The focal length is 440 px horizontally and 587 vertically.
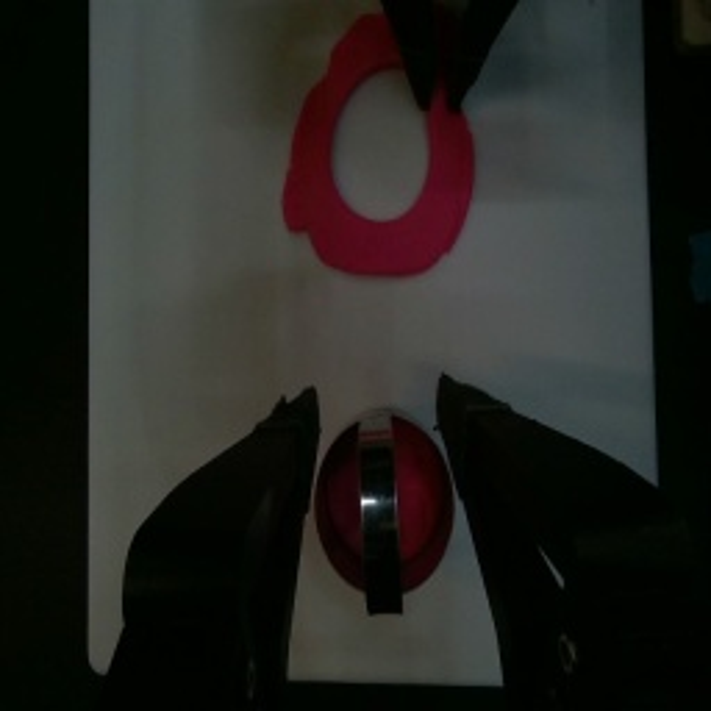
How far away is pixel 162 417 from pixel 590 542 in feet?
0.68

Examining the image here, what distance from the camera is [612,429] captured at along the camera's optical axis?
0.675ft

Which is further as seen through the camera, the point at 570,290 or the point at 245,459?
the point at 570,290

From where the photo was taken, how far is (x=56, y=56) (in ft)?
0.79

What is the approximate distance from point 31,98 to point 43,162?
28 mm

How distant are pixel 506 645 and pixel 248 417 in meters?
0.15

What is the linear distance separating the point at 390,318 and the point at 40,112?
0.21m

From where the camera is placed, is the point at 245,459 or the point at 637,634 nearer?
the point at 637,634

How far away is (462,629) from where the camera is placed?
20.3 cm

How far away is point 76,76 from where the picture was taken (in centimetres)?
23.9

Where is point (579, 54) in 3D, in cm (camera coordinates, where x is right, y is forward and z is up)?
(11.3, 21.6, 11.3)

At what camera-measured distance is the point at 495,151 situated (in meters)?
0.22

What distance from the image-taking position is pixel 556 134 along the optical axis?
0.22m

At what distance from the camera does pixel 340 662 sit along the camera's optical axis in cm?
20.7

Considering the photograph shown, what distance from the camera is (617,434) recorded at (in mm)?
205

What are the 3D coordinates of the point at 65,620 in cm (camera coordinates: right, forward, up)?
(-14.9, 22.3, -10.3)

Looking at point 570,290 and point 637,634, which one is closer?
point 637,634

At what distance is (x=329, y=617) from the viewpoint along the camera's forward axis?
207mm

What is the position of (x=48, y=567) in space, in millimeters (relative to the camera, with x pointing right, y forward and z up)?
(-159, 225, -83)

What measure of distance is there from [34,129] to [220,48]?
110 millimetres

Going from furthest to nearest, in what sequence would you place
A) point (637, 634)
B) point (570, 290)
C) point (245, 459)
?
point (570, 290)
point (245, 459)
point (637, 634)

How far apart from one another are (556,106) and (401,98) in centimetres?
7.8

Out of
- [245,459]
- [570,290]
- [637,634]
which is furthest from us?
[570,290]
